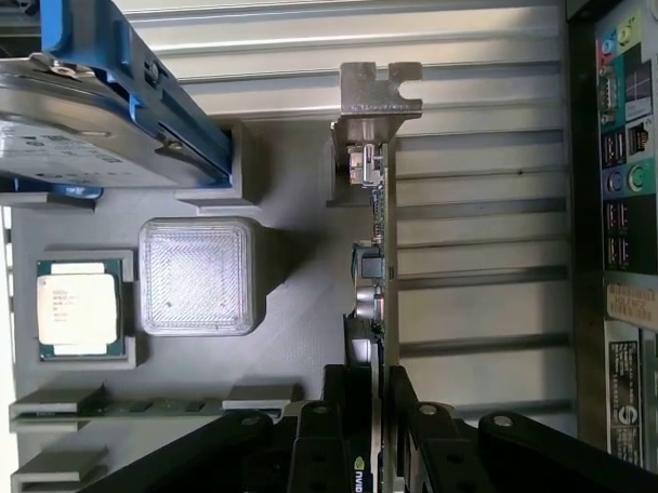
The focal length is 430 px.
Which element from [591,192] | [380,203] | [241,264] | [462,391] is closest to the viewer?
[241,264]

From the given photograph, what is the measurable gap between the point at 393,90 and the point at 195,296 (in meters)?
0.089

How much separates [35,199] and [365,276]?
160 millimetres

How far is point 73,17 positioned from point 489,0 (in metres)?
0.231

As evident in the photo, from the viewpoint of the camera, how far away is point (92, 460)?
23.4 cm

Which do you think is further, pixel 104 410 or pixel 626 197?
pixel 104 410

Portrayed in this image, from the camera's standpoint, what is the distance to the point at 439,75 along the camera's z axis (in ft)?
0.789

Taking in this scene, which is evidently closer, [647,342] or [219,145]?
[219,145]

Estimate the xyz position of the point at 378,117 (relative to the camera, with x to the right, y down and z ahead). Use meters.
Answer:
(0.016, -0.042, 0.140)

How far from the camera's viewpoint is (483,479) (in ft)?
0.269

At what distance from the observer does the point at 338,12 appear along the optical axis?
0.242 metres

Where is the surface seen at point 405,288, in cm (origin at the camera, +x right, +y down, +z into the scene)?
(4.3, 2.4, 24.3)

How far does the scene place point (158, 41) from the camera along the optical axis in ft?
0.802

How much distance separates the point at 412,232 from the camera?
0.796ft

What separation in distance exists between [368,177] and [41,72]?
108mm

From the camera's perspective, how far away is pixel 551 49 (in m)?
0.238

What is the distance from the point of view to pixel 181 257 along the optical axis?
0.101 meters

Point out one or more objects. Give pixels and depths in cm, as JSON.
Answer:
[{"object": "tray", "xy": [298, 329], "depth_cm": 24.0}, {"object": "gpu", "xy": [380, 253], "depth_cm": 16.3}]
